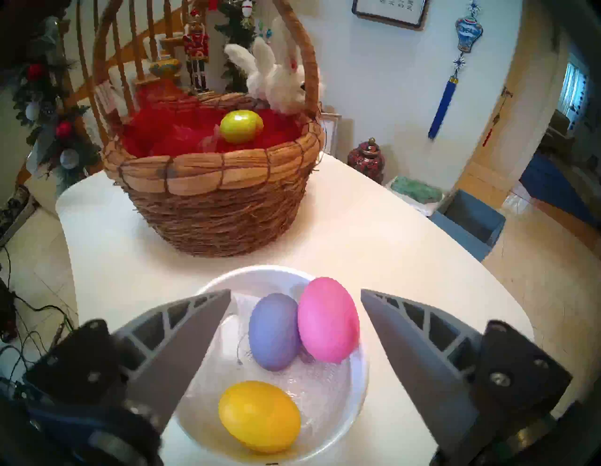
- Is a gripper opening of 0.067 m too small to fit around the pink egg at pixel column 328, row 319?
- no
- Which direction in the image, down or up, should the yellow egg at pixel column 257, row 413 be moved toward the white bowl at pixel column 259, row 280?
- up
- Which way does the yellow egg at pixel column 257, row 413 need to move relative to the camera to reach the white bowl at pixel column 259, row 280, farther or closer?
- farther
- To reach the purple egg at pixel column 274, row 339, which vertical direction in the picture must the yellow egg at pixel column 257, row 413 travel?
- up
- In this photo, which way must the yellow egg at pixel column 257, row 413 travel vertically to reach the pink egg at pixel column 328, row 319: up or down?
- up
